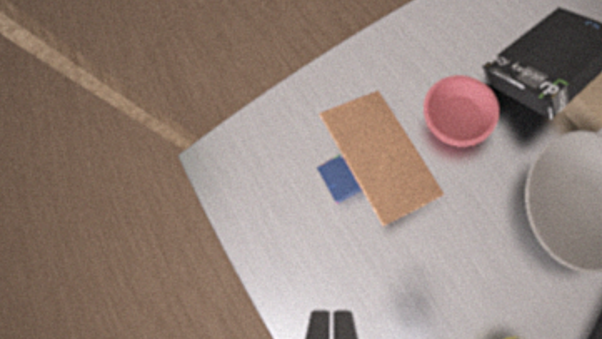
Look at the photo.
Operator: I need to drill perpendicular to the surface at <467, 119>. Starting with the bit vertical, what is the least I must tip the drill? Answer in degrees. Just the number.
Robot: 0
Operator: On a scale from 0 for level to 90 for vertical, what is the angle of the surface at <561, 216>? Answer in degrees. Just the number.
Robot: 1
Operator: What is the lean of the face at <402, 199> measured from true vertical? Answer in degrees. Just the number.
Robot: 73
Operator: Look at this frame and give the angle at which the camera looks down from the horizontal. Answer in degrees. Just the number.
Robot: 68
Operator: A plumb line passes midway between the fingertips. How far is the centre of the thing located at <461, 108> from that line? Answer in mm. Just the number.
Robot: 214
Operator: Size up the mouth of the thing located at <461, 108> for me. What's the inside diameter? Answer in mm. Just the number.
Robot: 75
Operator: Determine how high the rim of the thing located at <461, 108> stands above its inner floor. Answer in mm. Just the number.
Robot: 20
